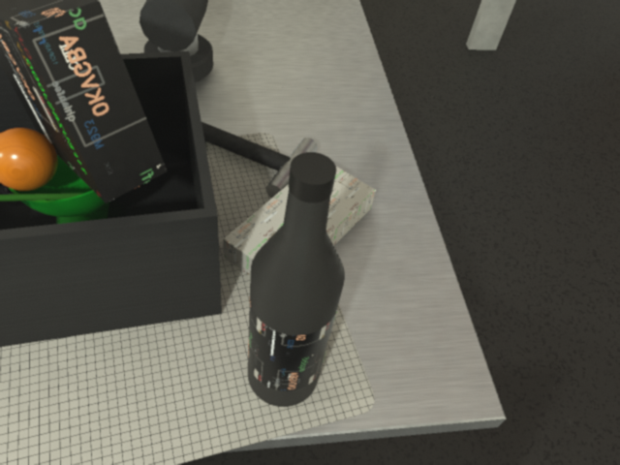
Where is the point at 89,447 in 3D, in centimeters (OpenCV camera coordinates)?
(-20.7, 20.2, 51.3)

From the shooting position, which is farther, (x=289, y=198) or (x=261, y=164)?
(x=261, y=164)

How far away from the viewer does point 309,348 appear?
464mm

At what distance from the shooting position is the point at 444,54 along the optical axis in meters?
2.493

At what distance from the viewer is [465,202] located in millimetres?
1898

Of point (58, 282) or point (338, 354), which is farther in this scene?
point (338, 354)

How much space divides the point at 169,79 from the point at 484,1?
6.953 ft

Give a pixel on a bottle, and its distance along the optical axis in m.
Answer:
(294, 290), 0.404 m

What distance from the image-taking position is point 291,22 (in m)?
1.030

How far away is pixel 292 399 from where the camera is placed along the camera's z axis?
0.544 metres

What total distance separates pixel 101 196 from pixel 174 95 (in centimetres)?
23.5

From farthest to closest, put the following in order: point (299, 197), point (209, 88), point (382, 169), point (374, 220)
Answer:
point (209, 88), point (382, 169), point (374, 220), point (299, 197)

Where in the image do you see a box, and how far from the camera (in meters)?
[78, 91], 0.431 meters

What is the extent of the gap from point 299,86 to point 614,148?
177.7cm

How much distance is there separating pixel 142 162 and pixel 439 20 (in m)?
2.530

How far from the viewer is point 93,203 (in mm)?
555

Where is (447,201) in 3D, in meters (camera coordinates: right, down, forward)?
(0.477, -0.110, 1.895)

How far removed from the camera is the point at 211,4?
1043mm

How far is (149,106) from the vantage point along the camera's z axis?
677mm
